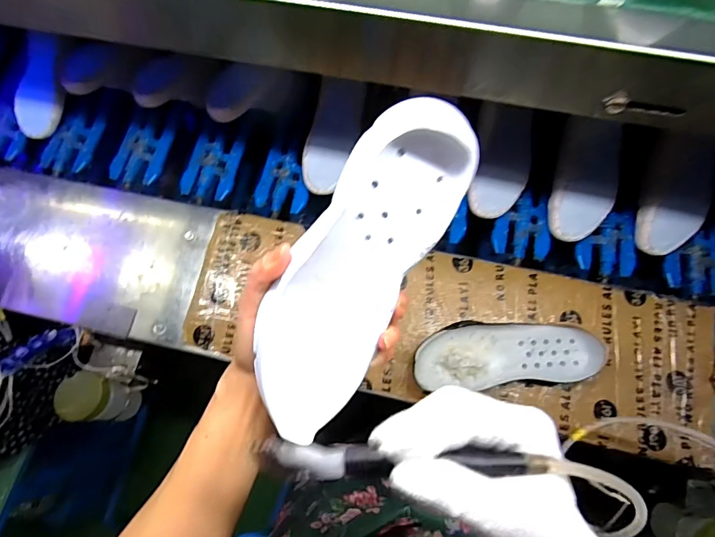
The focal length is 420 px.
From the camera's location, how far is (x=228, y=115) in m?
0.66

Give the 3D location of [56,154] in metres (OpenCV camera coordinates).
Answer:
(-0.554, -0.211, 0.773)

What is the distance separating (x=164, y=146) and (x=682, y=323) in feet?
2.91

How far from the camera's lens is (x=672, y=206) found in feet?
2.10

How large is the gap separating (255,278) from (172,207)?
51.9 cm

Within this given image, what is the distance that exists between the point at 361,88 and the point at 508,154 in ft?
0.91

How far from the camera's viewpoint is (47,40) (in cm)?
74.4

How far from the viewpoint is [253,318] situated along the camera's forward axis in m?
0.29

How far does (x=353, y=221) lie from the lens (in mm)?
279

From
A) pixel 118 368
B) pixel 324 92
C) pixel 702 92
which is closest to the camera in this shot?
pixel 702 92

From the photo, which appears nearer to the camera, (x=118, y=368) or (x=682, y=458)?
(x=682, y=458)

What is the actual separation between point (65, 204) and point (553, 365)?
2.666ft

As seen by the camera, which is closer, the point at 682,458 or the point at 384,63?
the point at 682,458

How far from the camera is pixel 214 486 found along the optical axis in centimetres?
29.0

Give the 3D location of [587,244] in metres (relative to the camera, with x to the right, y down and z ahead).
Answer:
(0.375, -0.039, 0.683)

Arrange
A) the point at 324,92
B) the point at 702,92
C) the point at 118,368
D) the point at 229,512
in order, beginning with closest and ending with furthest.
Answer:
the point at 229,512, the point at 702,92, the point at 118,368, the point at 324,92

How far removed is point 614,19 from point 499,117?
318 mm

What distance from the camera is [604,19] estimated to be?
0.36 meters

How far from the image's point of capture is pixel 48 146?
78.0cm

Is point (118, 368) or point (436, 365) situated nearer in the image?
point (436, 365)

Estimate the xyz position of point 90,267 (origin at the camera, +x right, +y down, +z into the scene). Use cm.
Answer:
(-43.5, -0.2, 68.2)

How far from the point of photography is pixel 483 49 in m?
0.66

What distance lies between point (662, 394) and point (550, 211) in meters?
0.31
